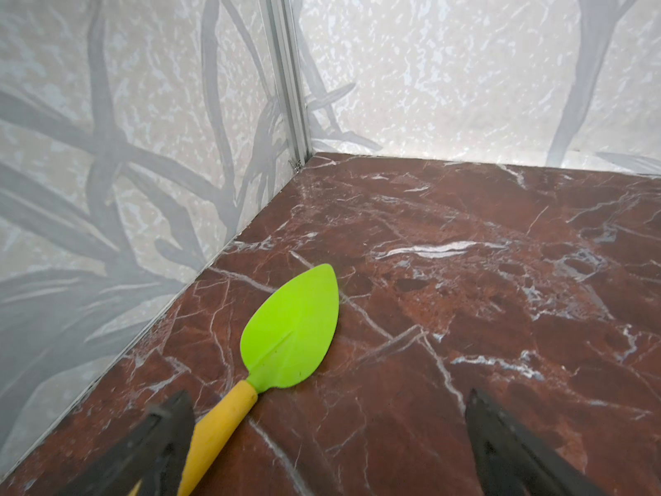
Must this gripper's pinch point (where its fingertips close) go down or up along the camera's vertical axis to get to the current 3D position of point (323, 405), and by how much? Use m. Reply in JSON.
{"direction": "down", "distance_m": 0.047}

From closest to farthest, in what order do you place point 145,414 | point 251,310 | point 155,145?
point 145,414 < point 251,310 < point 155,145

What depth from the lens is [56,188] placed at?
22.7cm

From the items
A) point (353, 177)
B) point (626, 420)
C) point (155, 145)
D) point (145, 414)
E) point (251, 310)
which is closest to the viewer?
point (626, 420)

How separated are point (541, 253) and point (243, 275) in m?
0.285

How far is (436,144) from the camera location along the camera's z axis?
435 mm

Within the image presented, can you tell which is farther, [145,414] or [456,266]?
[456,266]

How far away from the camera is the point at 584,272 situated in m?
0.236

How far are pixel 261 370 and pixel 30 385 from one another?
8.14 inches

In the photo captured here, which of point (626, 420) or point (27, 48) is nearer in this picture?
point (626, 420)

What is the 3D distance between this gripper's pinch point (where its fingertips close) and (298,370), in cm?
11.0

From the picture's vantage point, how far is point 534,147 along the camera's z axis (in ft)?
1.267

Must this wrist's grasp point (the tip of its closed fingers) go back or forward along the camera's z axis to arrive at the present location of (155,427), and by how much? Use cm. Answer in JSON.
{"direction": "back", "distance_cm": 1.8}

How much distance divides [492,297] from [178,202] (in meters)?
0.339

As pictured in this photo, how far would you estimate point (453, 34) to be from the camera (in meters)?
0.350

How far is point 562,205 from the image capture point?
0.301 metres

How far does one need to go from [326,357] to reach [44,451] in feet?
0.644

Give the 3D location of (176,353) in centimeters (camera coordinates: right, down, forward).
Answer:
(-12.6, 8.1, 22.6)

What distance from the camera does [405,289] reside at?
0.807 feet

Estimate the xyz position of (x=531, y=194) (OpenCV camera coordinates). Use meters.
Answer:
(0.232, -0.057, 0.322)

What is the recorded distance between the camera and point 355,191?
1.223 ft

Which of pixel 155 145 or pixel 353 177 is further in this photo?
pixel 353 177

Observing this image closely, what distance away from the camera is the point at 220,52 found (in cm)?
34.5

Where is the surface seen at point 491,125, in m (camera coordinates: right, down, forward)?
(0.227, -0.161, 0.392)

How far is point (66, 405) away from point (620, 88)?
65.8 centimetres

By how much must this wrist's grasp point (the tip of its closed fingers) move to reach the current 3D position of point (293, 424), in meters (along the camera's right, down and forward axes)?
(-0.023, 0.055, 0.084)

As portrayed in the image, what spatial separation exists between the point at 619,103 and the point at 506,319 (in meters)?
0.315
